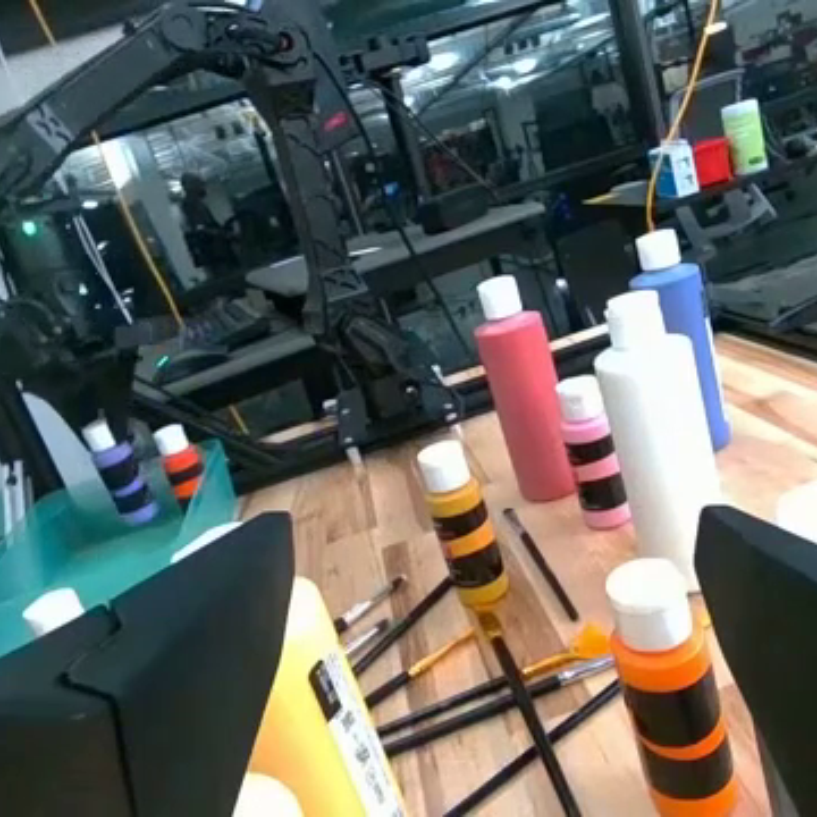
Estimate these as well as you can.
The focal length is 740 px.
tool tip to the orange-and-black striped bottle @ x=659, y=638, in tool frame
Right: 63mm; down: 104mm; forward: 109mm
How far away is the pink bottle @ x=511, y=341 from the hand's fingertips?
Around 410mm
